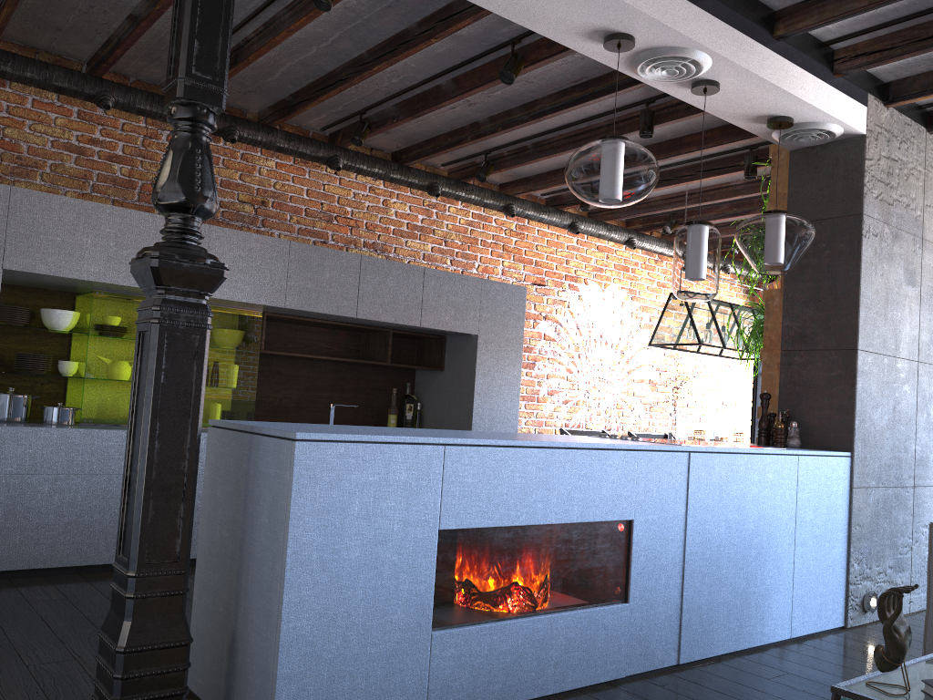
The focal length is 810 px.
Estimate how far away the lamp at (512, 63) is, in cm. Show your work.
Opposite edges: (515, 42), (499, 80)
Actual span ≈ 19.8 cm
Span in pixels = √((515 − 499)² + (80 − 42)²) = 41 px
Depth = focal length × actual span ÷ span in pixels = 810 × 19.8 ÷ 41 = 391.2 cm
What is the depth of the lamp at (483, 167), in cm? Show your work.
Opposite edges: (487, 153), (476, 180)
Actual span ≈ 20.0 cm
Span in pixels = √((487 − 476)² + (180 − 153)²) = 29 px
Depth = focal length × actual span ÷ span in pixels = 810 × 20.0 ÷ 29 = 558.6 cm
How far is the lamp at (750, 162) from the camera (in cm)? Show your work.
Opposite edges: (750, 149), (750, 179)
Actual span ≈ 19.7 cm
Span in pixels = 179 − 149 = 30 px
Depth = focal length × actual span ÷ span in pixels = 810 × 19.7 ÷ 30 = 531.9 cm
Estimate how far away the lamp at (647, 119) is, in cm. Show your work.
Opposite edges: (647, 103), (645, 138)
Actual span ≈ 20.1 cm
Span in pixels = √((647 − 645)² + (138 − 103)²) = 35 px
Depth = focal length × actual span ÷ span in pixels = 810 × 20.1 ÷ 35 = 465.2 cm
